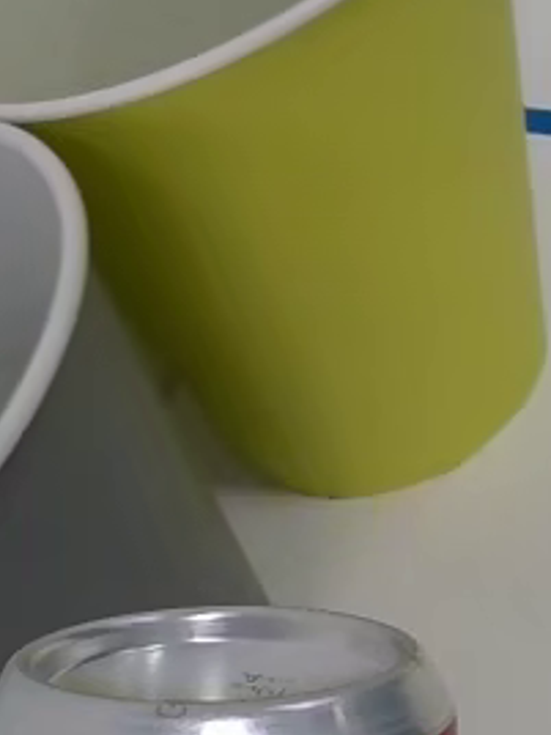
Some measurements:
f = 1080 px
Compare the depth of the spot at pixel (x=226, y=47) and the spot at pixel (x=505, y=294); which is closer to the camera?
The spot at pixel (x=226, y=47)
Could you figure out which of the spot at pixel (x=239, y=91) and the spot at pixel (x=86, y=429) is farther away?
The spot at pixel (x=239, y=91)
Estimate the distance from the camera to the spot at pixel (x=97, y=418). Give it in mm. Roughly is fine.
258 millimetres
